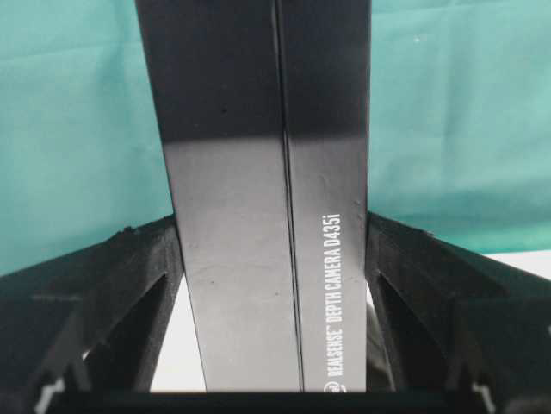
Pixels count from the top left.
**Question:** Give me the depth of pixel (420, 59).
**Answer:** Pixel (420, 59) sits about 44.6 cm away.

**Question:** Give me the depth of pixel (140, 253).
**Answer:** Pixel (140, 253) sits about 12.6 cm away.

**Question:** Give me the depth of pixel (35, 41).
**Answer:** Pixel (35, 41) sits about 41.9 cm away.

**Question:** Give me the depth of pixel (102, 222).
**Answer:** Pixel (102, 222) sits about 50.3 cm away.

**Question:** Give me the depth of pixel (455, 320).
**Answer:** Pixel (455, 320) sits about 8.8 cm away.

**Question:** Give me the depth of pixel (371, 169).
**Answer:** Pixel (371, 169) sits about 49.3 cm away.

